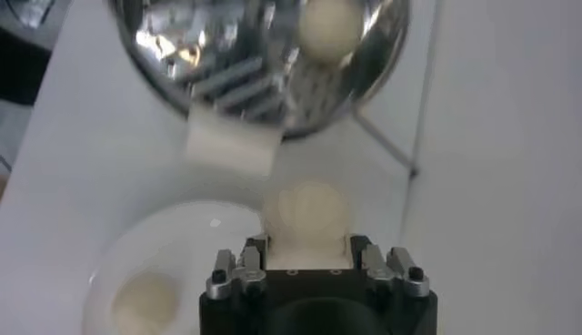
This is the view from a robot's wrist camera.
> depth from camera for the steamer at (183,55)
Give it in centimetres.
The camera is 31.1 centimeters from the steamer at (183,55).
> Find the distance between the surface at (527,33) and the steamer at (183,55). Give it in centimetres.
Best guess: 74.6 centimeters.
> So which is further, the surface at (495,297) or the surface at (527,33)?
The surface at (527,33) is the farther one.
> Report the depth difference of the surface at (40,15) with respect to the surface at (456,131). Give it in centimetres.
Estimated 26.6 centimeters.
